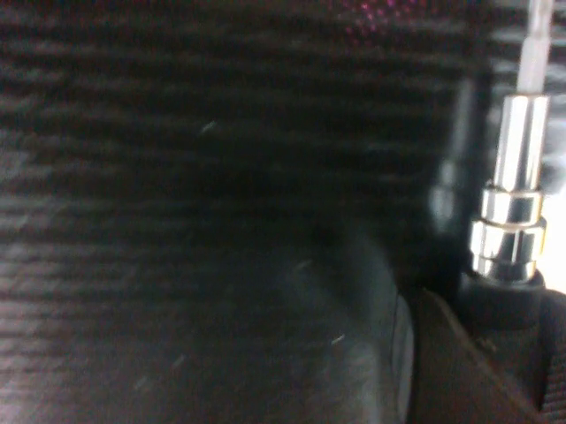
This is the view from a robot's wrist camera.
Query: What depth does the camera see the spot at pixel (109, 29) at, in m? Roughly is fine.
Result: 0.09
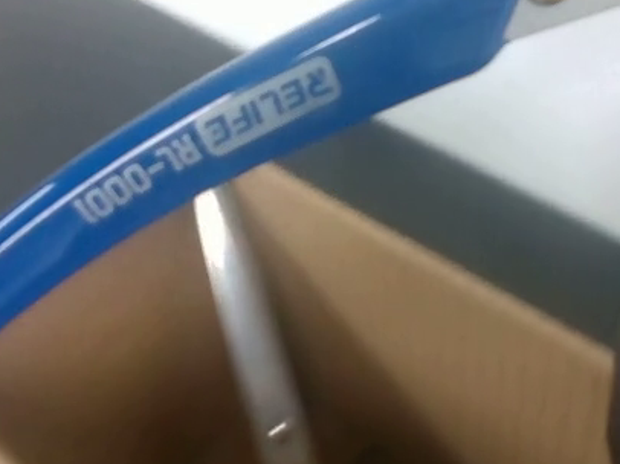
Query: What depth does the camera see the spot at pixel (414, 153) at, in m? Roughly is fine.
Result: 0.43
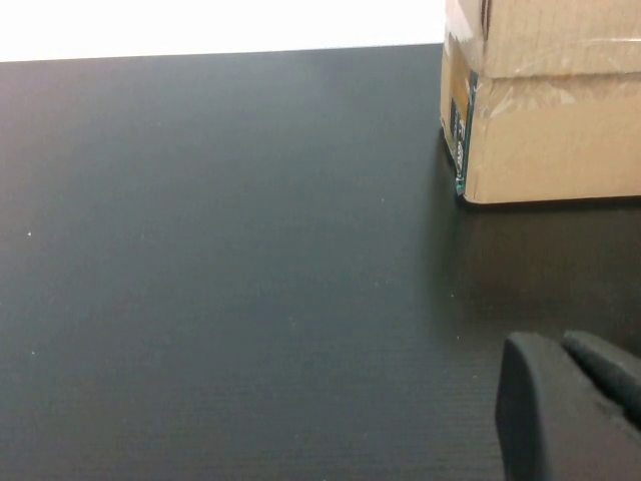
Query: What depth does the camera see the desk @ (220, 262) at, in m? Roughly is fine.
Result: 0.32
